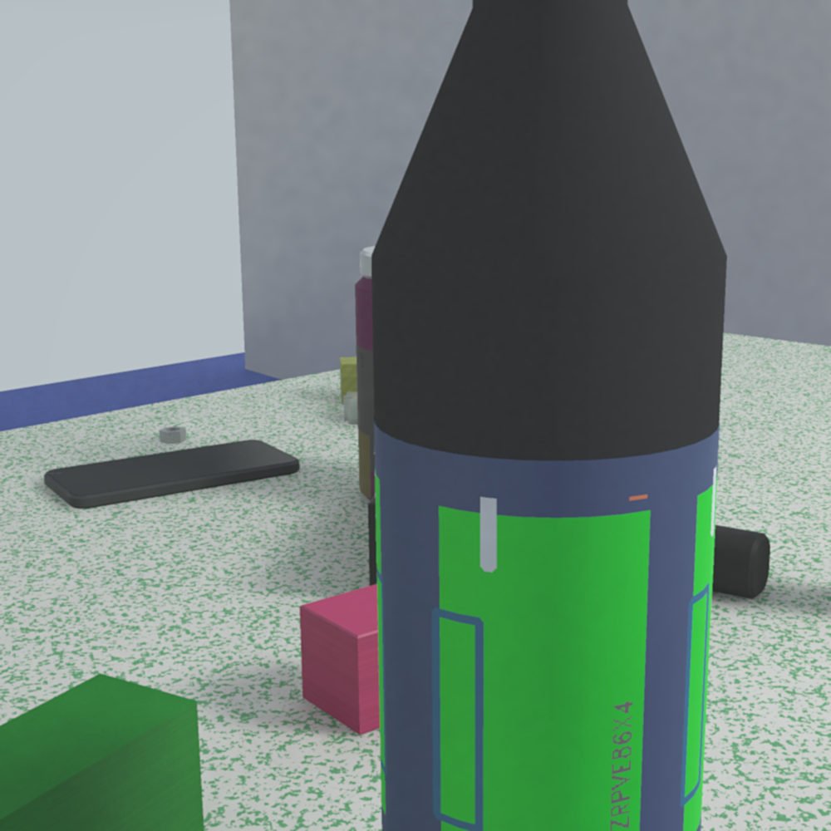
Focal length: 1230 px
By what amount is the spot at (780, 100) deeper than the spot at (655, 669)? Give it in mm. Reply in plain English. My estimate is 2986 millimeters.
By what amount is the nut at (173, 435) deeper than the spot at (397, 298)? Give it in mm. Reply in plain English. My estimate is 611 millimeters.
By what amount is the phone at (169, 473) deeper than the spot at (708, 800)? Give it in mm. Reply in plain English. My estimate is 358 millimeters.
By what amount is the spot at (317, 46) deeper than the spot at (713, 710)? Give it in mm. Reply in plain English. My estimate is 4488 millimeters.
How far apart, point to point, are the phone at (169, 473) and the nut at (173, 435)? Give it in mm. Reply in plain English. Close to 107 millimeters.
